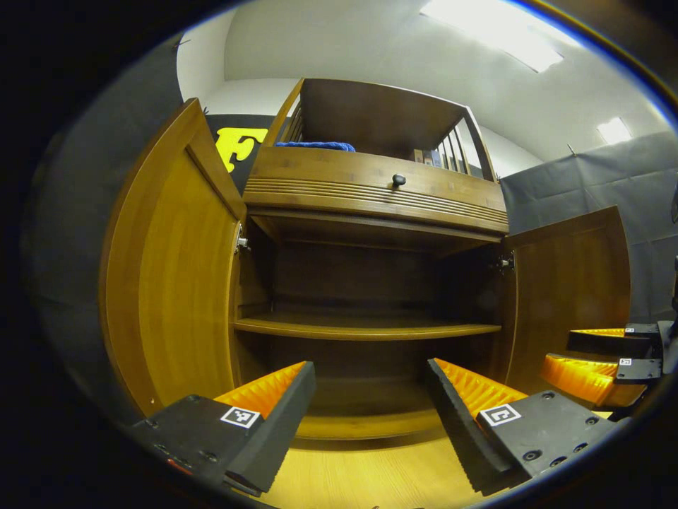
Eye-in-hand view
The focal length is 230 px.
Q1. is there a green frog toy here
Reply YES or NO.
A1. NO

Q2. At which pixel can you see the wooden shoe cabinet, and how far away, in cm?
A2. (369, 191), 40cm

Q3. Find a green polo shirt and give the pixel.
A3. I can't find the green polo shirt in this picture.

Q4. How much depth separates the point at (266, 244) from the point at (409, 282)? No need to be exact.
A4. 17cm, approximately.

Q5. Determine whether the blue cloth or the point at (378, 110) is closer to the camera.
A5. The blue cloth sits closer.

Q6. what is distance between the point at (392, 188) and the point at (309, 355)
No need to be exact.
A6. Roughly 63cm.

